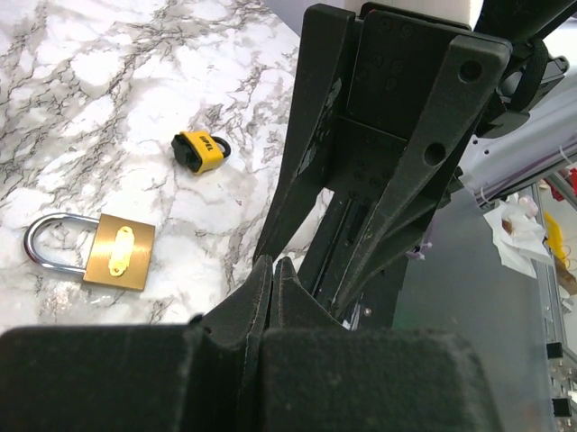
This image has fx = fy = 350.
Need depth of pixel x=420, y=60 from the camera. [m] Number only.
0.149

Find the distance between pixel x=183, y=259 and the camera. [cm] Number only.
36.5

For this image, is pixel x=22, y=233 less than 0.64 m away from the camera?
yes

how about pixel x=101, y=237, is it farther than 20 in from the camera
no

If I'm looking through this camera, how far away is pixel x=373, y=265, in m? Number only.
0.175

